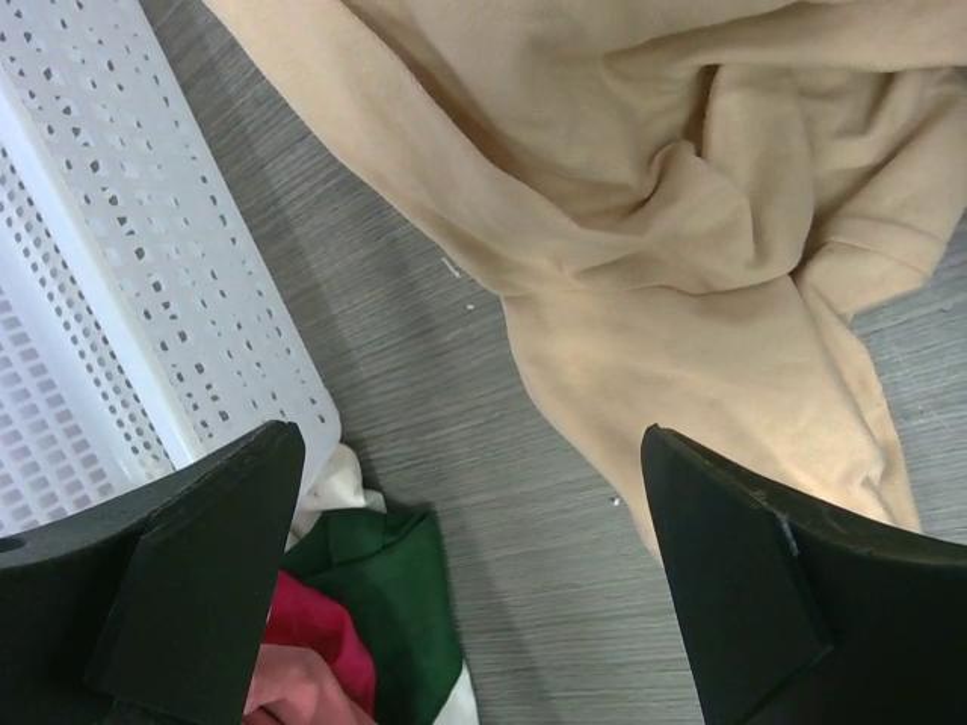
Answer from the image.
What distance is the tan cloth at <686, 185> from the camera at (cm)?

15.0

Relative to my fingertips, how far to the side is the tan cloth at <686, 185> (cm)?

right 5.5

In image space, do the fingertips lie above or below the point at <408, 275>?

below

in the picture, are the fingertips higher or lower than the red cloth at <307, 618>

higher

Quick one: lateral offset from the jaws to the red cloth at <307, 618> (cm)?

left 7.7

